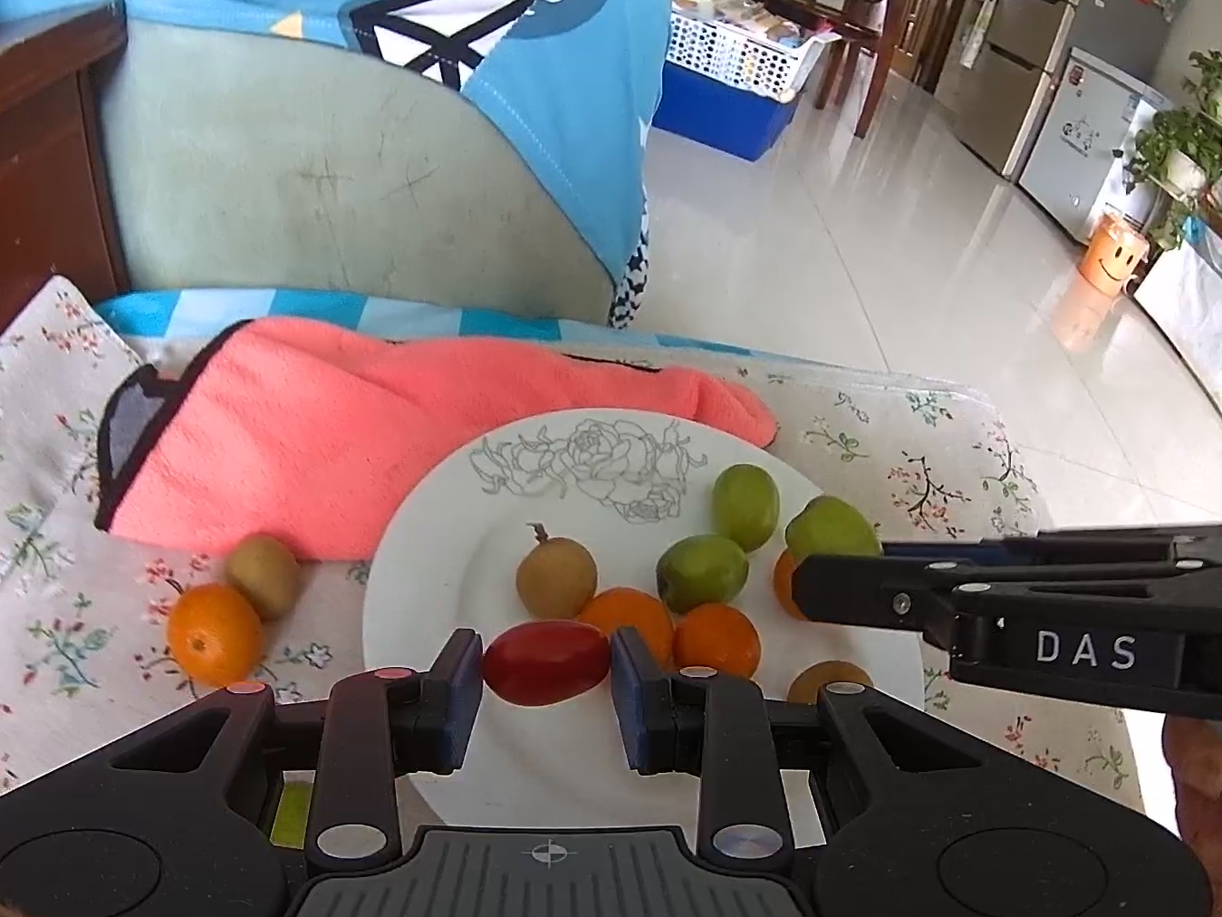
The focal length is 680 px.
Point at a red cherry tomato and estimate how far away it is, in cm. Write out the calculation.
Pixel: (538, 662)
Opposite edges: (546, 621), (546, 704)
Size in the image = 704 - 621 = 83 px
Real size ~ 2.0 cm
Depth = focal length * real size / size in the image = 680 * 2.0 / 83 = 16.4 cm
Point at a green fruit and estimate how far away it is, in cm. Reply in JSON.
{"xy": [744, 495], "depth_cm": 25.5}
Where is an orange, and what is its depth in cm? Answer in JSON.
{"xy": [216, 633], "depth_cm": 18.8}
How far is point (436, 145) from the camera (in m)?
0.31
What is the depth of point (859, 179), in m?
1.67
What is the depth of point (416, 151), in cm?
31.4
